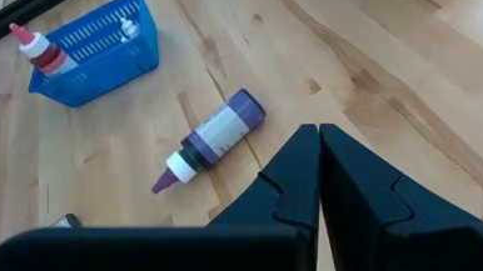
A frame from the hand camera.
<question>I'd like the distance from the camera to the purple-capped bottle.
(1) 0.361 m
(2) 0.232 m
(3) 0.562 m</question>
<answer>(1) 0.361 m</answer>
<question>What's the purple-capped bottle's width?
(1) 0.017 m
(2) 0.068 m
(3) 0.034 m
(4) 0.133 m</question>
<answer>(3) 0.034 m</answer>
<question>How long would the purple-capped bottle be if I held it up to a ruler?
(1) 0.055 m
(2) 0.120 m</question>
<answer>(2) 0.120 m</answer>
